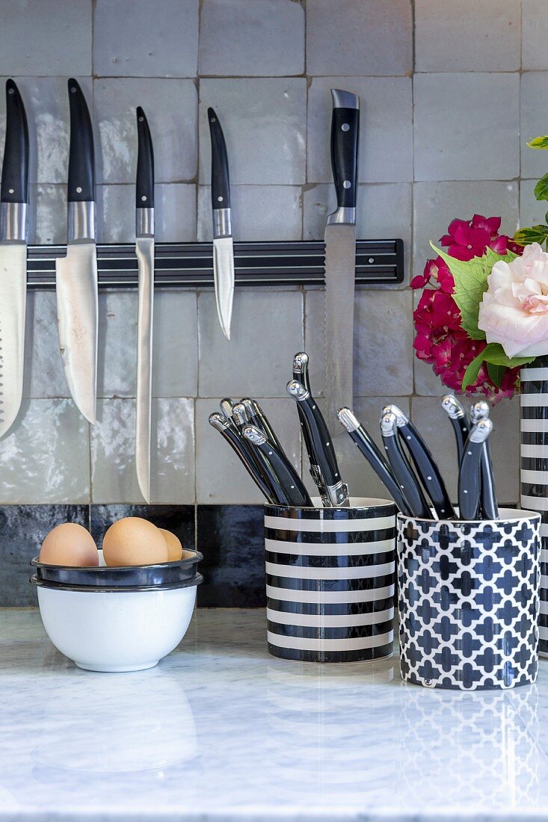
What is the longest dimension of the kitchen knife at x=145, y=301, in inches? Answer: Maybe 14.8 inches.
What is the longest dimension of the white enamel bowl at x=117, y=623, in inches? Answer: Maybe 4.5 inches.
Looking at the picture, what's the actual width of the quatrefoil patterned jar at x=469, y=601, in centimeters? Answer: Just about 10.5 centimeters.
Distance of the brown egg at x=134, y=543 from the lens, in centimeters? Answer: Around 98.2 centimeters.
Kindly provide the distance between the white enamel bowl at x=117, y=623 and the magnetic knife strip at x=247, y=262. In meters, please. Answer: That's roughly 0.413 meters.
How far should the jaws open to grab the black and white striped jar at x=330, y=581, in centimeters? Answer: 10.1 centimeters, roughly.
